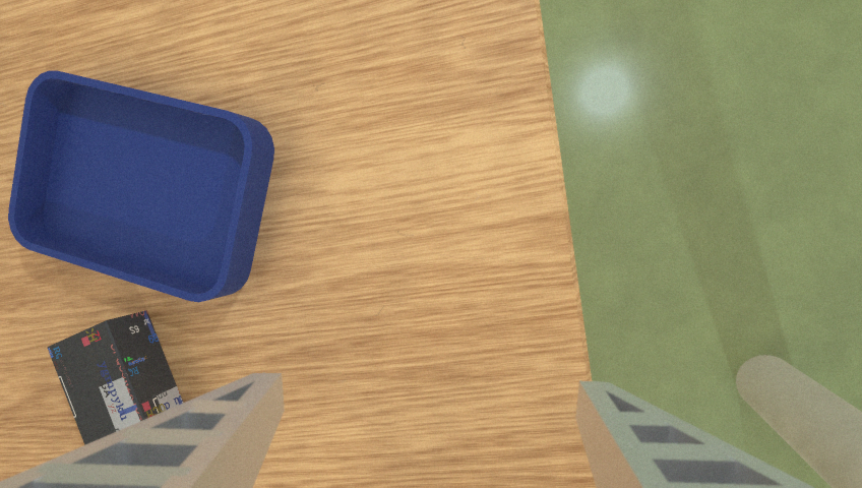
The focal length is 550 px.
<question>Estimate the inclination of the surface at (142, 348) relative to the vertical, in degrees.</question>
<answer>0</answer>
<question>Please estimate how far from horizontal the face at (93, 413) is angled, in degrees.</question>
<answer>0</answer>
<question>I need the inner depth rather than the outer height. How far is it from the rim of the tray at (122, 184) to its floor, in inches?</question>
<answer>0.6</answer>
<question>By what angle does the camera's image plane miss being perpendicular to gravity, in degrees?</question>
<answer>13</answer>
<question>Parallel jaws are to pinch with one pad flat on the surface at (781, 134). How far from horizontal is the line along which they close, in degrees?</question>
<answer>90</answer>
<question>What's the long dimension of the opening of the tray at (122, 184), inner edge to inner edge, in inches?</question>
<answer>4.3</answer>
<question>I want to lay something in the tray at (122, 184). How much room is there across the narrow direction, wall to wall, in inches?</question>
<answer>3.0</answer>
